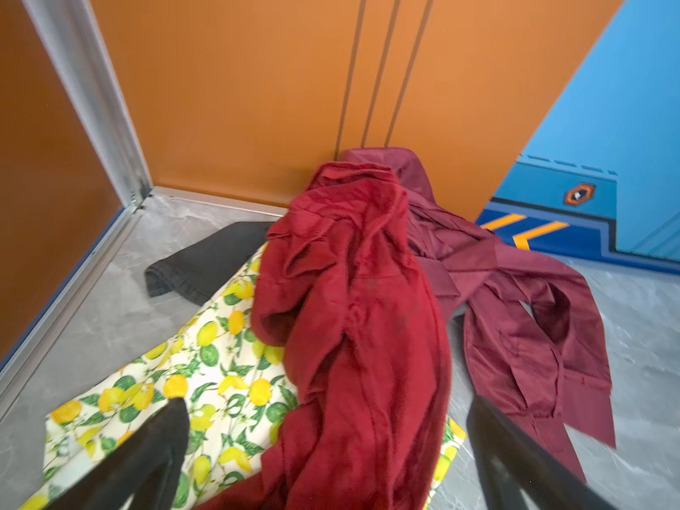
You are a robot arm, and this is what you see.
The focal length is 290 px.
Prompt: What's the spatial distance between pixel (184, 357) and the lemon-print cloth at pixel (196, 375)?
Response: approx. 2.2 centimetres

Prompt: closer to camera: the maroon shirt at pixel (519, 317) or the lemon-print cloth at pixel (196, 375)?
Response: the lemon-print cloth

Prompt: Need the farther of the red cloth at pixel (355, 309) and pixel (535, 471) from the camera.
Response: the red cloth at pixel (355, 309)

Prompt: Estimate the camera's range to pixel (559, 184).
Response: approx. 47.6 centimetres

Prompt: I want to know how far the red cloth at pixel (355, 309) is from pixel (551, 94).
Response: approx. 37.9 centimetres

